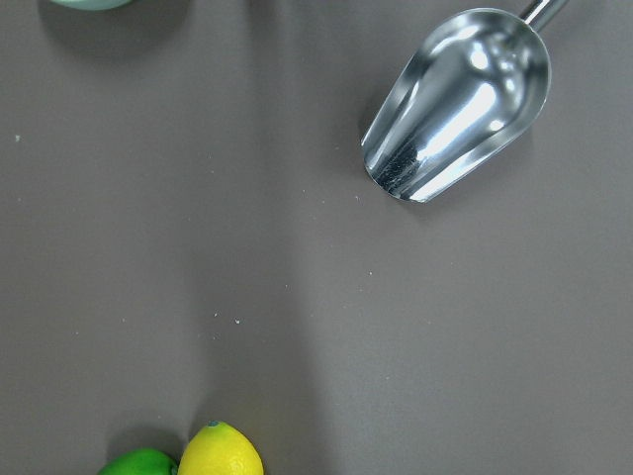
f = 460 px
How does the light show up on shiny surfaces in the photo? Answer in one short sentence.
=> It makes bright white reflections on the shiny metal.
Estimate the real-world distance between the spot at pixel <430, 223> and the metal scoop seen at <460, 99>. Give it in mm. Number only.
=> 97
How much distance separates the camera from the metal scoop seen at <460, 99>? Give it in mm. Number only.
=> 343
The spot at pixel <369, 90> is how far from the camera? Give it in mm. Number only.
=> 372
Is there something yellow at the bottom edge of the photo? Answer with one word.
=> Yes
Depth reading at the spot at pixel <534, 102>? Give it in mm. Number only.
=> 334
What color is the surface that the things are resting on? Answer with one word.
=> Gray
